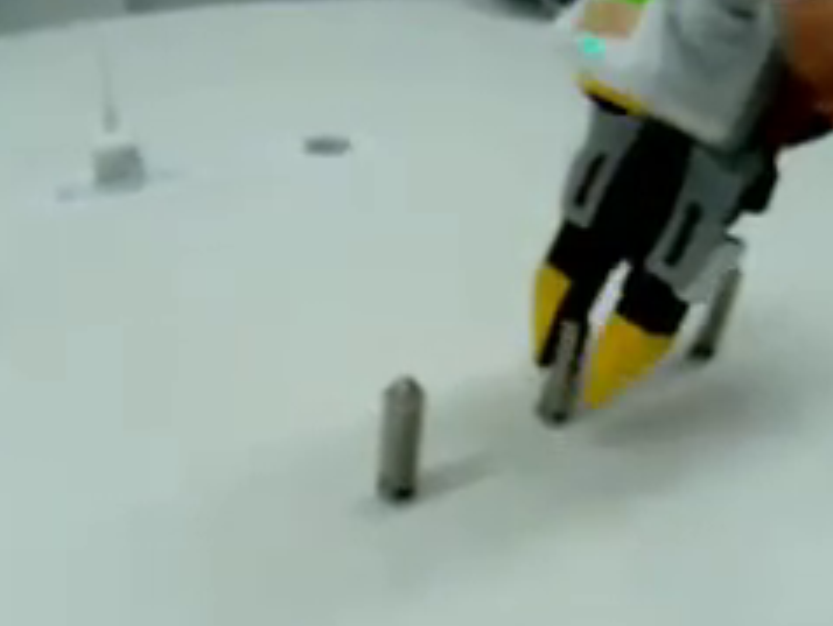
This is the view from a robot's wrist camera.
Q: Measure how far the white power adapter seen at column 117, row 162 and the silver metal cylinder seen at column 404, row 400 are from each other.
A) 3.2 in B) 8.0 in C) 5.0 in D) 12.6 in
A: D
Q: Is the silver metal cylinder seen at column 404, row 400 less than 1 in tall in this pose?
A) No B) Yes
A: A
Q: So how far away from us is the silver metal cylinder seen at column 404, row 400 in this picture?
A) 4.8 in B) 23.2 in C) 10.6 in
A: C
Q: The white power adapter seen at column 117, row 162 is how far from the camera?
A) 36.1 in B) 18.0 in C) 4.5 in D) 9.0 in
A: B
